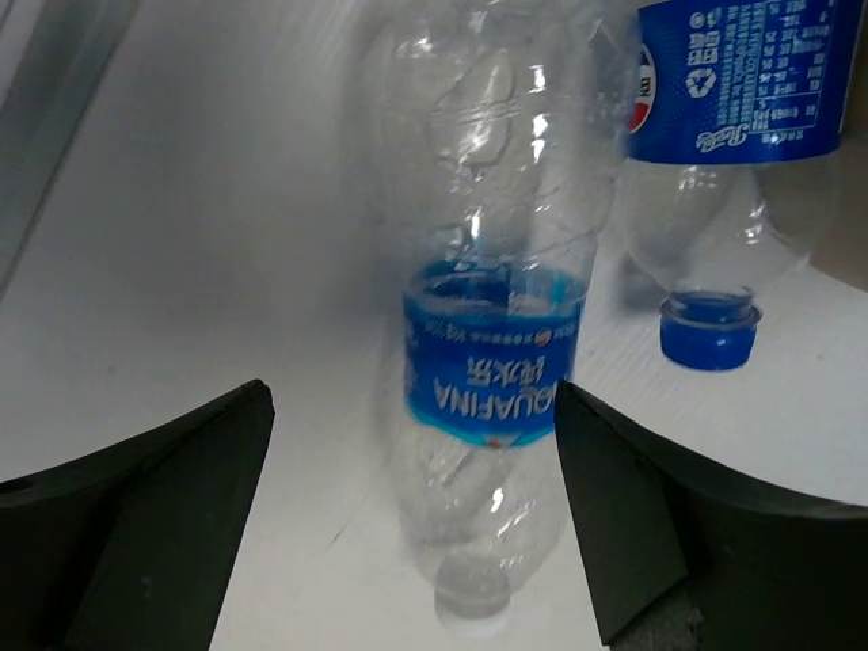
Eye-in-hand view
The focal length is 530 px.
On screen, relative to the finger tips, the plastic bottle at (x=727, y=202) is higher.
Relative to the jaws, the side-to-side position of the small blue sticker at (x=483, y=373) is 20mm right.
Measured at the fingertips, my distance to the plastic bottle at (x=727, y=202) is 144mm.
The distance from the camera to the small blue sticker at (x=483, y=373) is 150mm.
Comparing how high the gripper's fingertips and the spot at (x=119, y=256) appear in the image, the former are lower.
